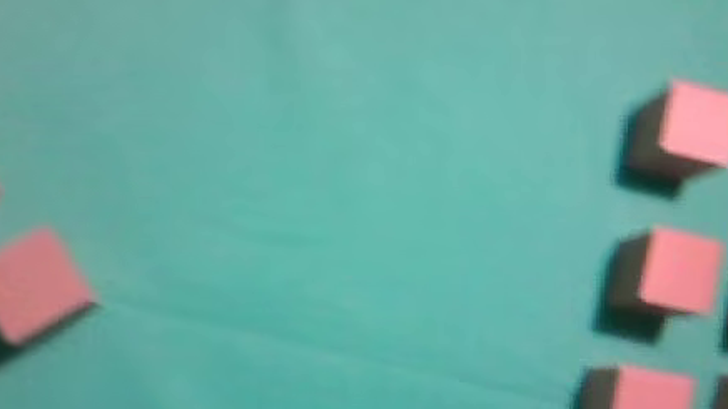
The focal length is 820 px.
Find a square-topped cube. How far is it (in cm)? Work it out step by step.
Pixel: (688, 131)
Opposite edges: (674, 181), (698, 84)
Size in the image = sqrt((698 - 674)^2 + (181 - 84)^2) = 100 px
Real size ≈ 4.1 cm
Depth = focal length * real size / size in the image = 820 * 4.1 / 100 = 33.6 cm
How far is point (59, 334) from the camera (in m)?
0.31
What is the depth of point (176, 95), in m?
0.32
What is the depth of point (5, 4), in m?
0.31
